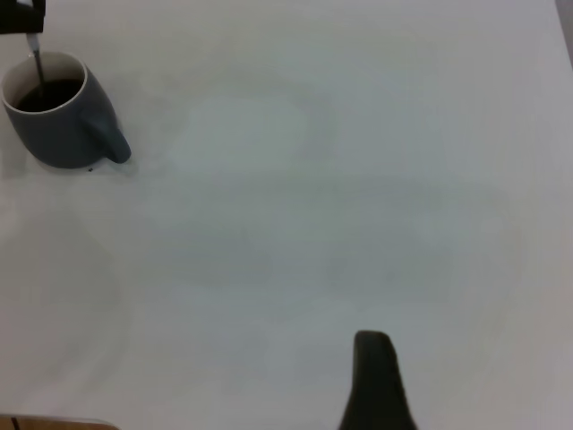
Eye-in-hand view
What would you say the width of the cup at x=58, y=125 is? 3.8in
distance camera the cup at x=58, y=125 20.6in
